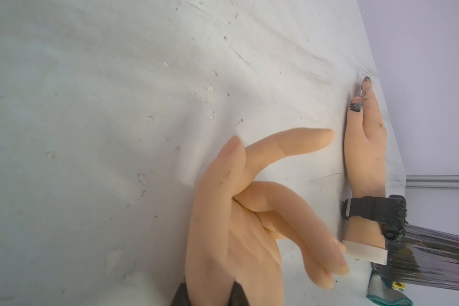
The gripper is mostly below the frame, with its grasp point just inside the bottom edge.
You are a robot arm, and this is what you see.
the black watch at [384, 210] left or right of hand: Right.
gripper approach offset of the black watch at [384, 210]: 5.6 inches.
